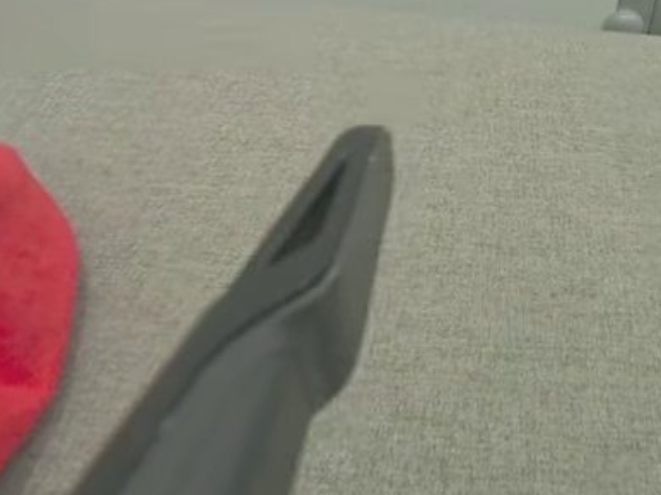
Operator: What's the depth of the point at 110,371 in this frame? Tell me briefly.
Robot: That's 25.0 cm.
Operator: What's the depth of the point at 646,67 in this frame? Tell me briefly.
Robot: That's 37.1 cm.
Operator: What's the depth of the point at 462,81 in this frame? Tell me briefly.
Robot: That's 36.3 cm.
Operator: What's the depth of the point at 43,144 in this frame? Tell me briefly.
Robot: That's 33.8 cm.
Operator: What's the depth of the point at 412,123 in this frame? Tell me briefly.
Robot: That's 33.6 cm.
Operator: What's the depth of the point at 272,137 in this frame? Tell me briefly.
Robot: That's 33.2 cm.
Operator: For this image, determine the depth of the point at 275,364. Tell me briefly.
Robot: 7.9 cm, roughly.
